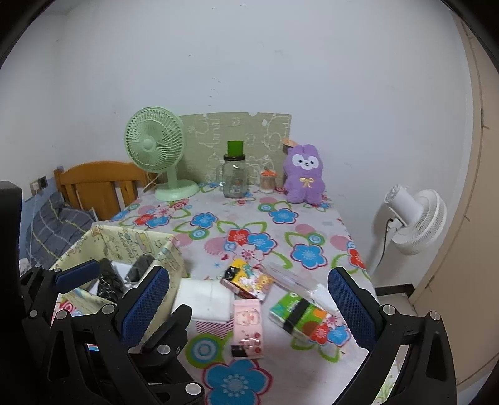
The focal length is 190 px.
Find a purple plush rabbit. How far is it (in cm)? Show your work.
Location: (304, 174)
Endpoints: (283, 172), (322, 173)
Size in the image = √((322 - 283)² + (173 - 172)²) = 39 px
Real size ≈ 13.2 cm
Distance = focal length · real size / size in the image = 190 · 13.2 / 39 = 64.3 cm
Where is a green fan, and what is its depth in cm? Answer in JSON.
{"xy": [159, 146], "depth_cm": 49.5}
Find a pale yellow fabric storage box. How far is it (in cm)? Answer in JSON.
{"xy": [170, 252], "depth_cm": 26.3}
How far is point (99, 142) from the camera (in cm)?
72.8
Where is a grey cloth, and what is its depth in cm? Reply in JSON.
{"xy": [140, 266], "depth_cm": 26.5}
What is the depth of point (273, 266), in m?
0.325
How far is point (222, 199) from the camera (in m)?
0.635
